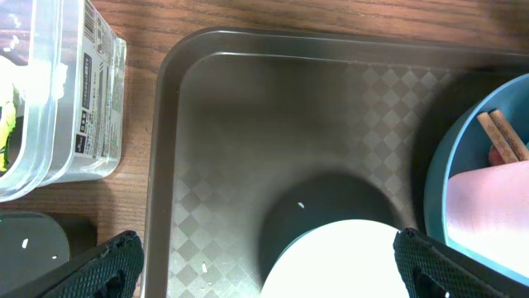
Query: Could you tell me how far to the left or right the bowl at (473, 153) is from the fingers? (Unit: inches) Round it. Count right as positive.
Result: 7
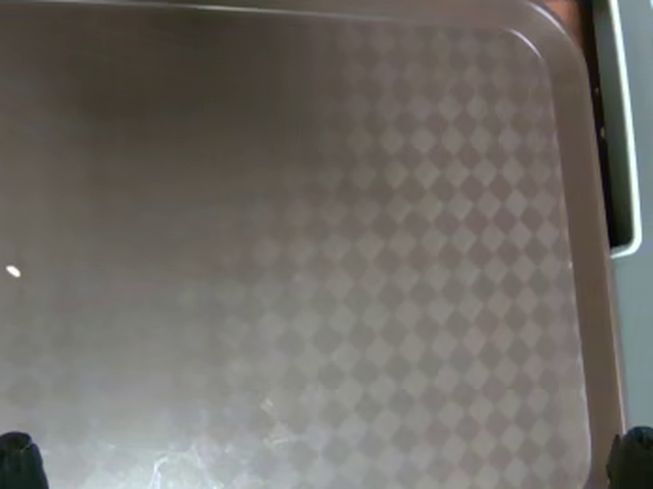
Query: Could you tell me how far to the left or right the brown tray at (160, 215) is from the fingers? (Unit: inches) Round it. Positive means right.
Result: -3
